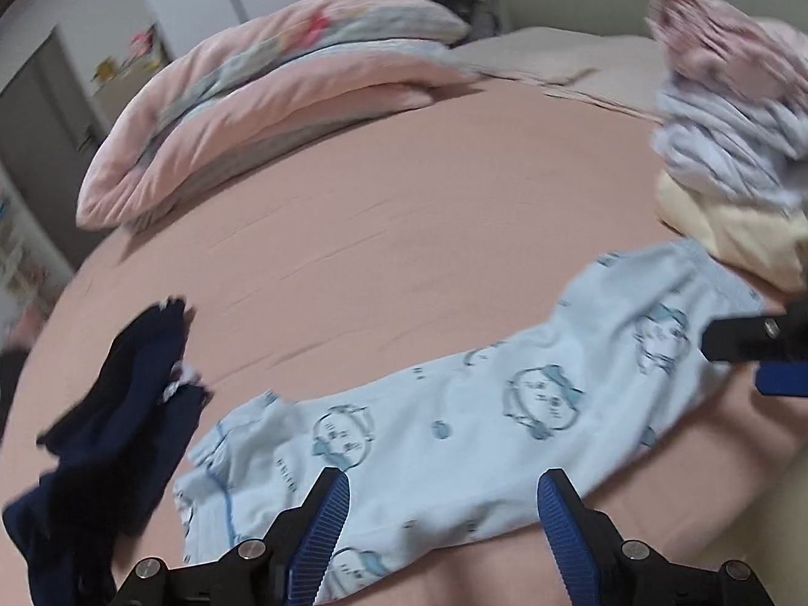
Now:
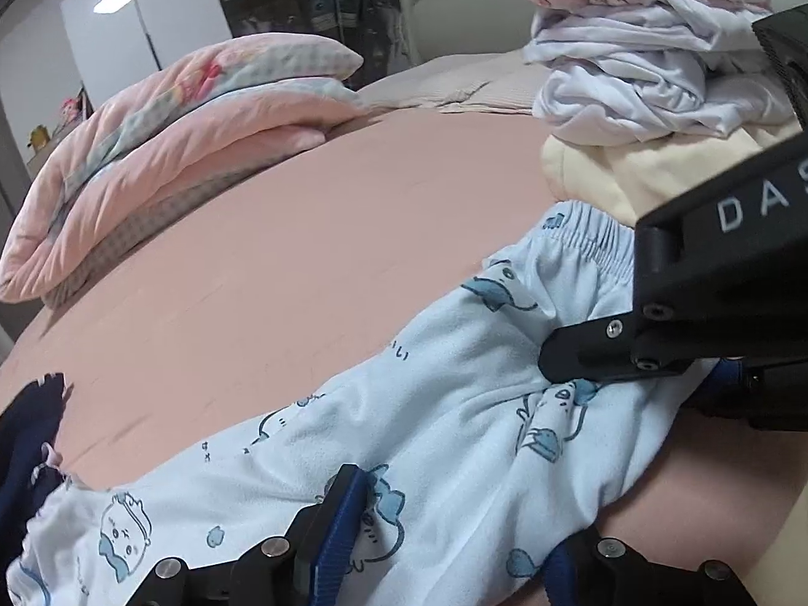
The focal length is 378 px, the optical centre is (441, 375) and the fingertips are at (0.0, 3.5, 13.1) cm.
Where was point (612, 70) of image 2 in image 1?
[721, 142]
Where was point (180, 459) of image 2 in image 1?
[393, 378]
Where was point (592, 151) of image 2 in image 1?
[694, 194]
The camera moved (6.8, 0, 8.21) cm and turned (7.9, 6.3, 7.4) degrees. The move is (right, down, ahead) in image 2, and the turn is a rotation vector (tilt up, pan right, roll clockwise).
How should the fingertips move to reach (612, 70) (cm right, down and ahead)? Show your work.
In image 1: (721, 142)
Lens distortion: too large to triangulate
Depth ≈ 13.9 cm
Right of the camera ≈ 9.3 cm
Down from the camera ≈ -16.5 cm
Offset = (right, down, depth) - fingertips = (9.3, -16.5, 13.9) - (0.0, 3.5, 13.1) = (9.3, -20.0, 0.8) cm
Between the fingers? no
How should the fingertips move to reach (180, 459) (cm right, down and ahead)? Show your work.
In image 1: (393, 378)
Lens distortion: too large to triangulate
Depth ≈ 13.3 cm
Right of the camera ≈ -11.3 cm
Down from the camera ≈ 3.7 cm
Offset = (right, down, depth) - fingertips = (-11.3, 3.7, 13.3) - (0.0, 3.5, 13.1) = (-11.3, 0.2, 0.2) cm
Between the fingers? no
